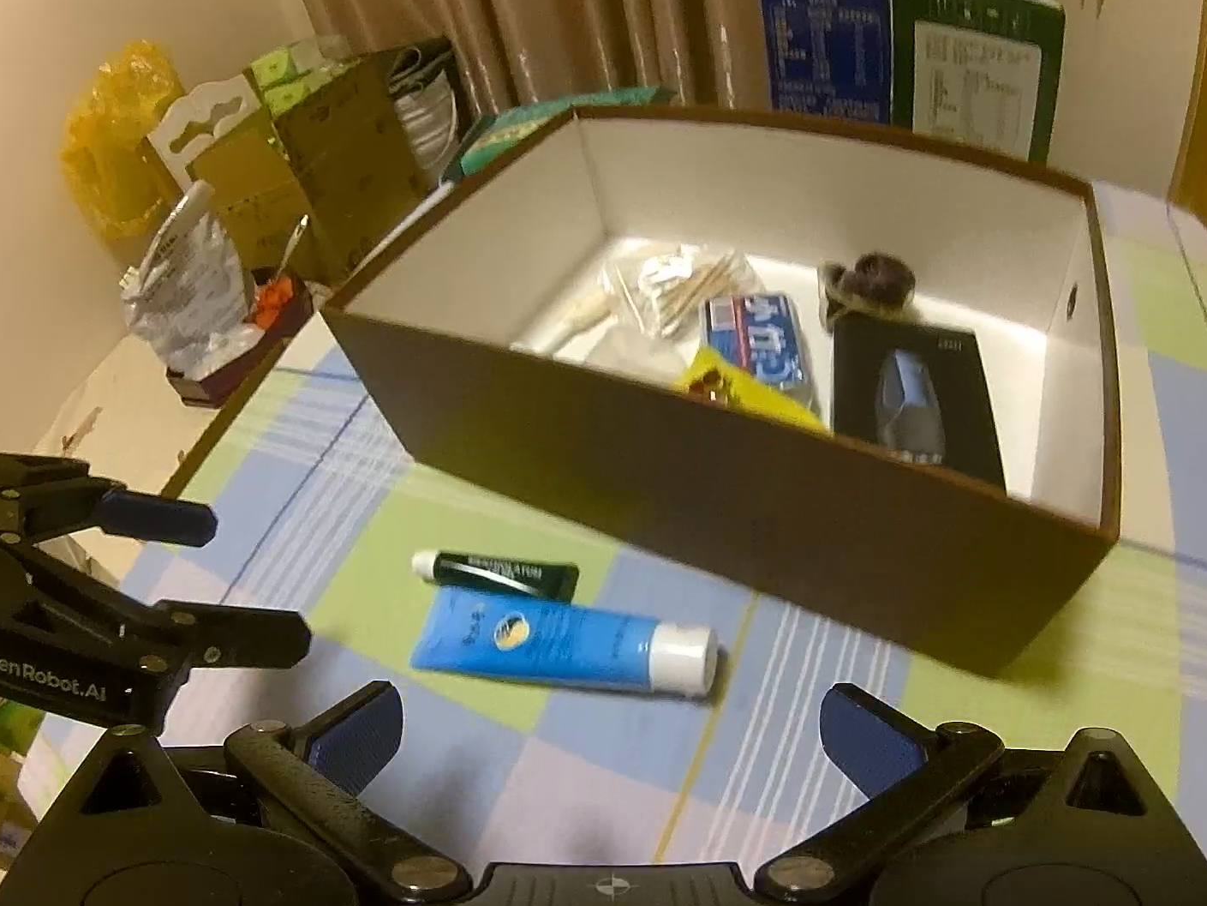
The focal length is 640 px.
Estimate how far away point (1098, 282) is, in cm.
19.5
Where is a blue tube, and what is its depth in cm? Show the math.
Location: (477, 632)
Edges: (560, 684), (569, 604)
Apparent size = √((569 − 560)² + (684 − 604)²) = 81 px
Real size ≈ 3.3 cm
Distance = focal length × real size / apparent size = 640 × 3.3 / 81 = 26.1 cm
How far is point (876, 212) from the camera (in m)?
0.32
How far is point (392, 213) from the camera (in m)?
1.17
